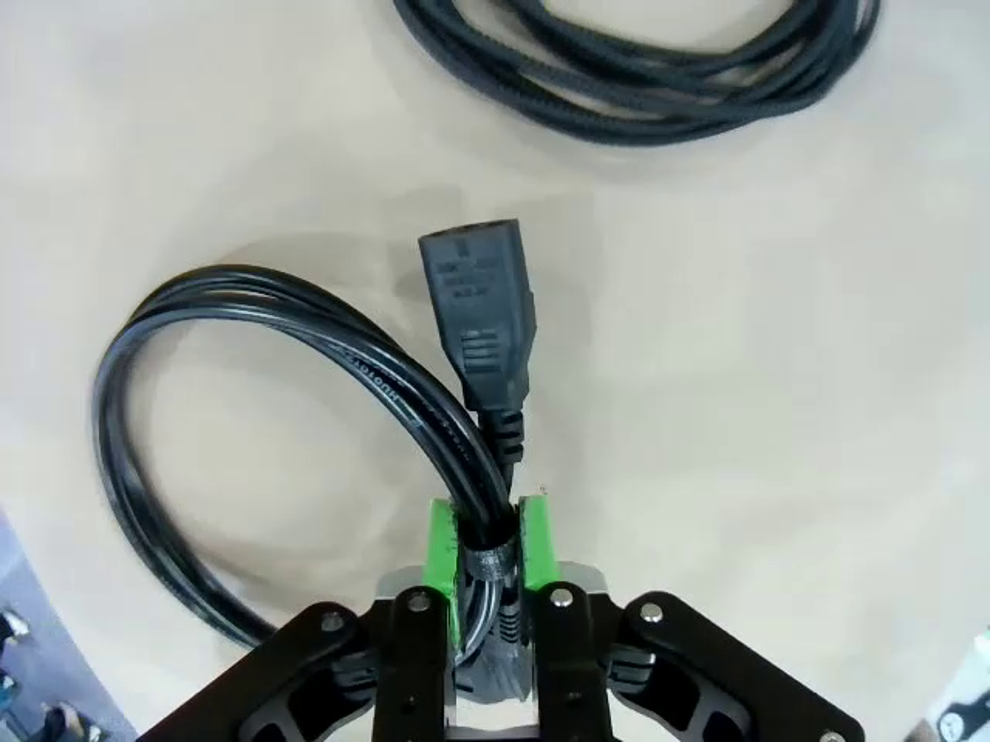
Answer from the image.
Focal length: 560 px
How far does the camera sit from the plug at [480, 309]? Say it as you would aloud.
Five inches.
